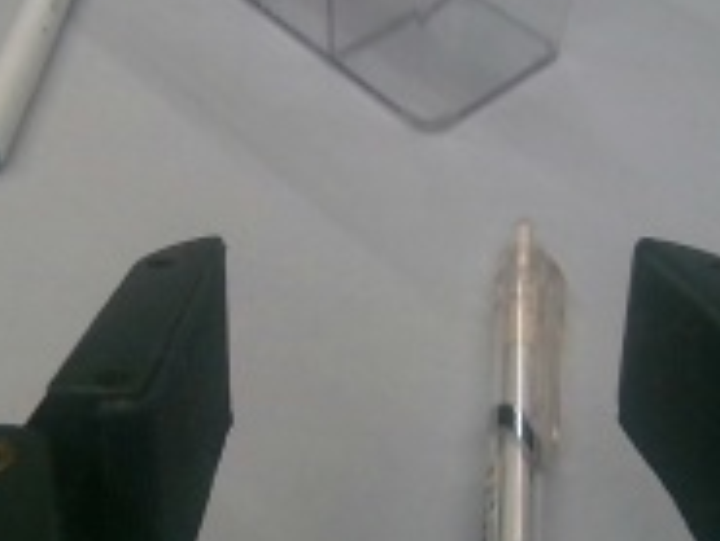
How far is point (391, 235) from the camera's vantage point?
0.707ft

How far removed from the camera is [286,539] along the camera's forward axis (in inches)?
6.61

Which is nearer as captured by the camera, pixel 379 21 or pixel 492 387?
pixel 492 387

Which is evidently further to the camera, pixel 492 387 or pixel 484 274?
pixel 484 274

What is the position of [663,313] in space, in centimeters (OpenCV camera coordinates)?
(3.2, 0.4, 9.0)

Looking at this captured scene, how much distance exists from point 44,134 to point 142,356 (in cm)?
18.2

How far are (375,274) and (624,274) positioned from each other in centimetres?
6.1

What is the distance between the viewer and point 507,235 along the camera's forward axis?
216 mm

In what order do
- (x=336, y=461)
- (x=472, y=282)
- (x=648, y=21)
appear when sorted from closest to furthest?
(x=336, y=461)
(x=472, y=282)
(x=648, y=21)

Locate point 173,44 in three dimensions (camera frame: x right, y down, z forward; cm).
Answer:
(-5.8, -7.0, 25.9)

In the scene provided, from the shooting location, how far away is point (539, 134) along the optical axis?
0.239m

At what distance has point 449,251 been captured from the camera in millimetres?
213

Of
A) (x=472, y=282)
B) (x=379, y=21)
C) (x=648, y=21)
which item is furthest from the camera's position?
(x=648, y=21)

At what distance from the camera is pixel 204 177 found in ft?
0.740

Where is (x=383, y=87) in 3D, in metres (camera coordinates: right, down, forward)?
(0.007, -0.054, 0.249)

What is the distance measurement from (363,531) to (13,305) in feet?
0.323

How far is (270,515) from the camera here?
0.171 metres

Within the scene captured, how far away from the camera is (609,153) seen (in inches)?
9.25

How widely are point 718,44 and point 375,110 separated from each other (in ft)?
0.368

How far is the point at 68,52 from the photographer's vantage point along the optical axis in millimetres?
256

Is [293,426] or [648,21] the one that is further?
[648,21]

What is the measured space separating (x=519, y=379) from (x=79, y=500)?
12.7 centimetres

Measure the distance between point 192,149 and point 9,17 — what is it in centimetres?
8.9
